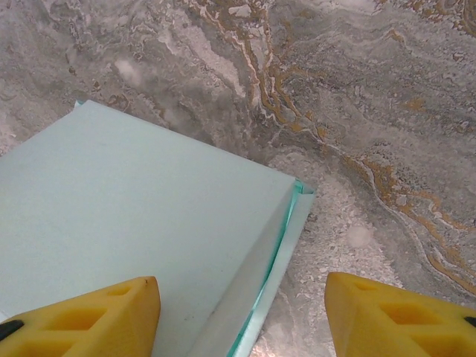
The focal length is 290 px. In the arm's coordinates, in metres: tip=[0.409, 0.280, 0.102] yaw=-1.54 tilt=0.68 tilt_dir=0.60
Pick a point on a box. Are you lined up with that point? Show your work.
Box: at (134, 216)
Spot straight below the gripper: (277, 266)
Gap right in the picture ≈ -0.052 m
Gap up in the picture ≈ 0.024 m
Picture right, in the arm's axes = (cos(yaw), sin(yaw)) = (cos(-1.54), sin(-1.54)) = (0.031, -1.000)
Picture up, in the arm's axes = (-sin(yaw), cos(yaw)) = (1.000, 0.031)
Move = gap right * picture right + gap up * picture up = -0.052 * (0.031, -1.000) + 0.024 * (1.000, 0.031) = (0.022, 0.053) m
Target = tip + move = (0.409, 0.280) + (0.022, 0.053) = (0.431, 0.333) m
Distance to move = sqrt(0.022^2 + 0.053^2) = 0.057 m
Lined up (within 0.02 m)? 0.057 >= 0.02, so no
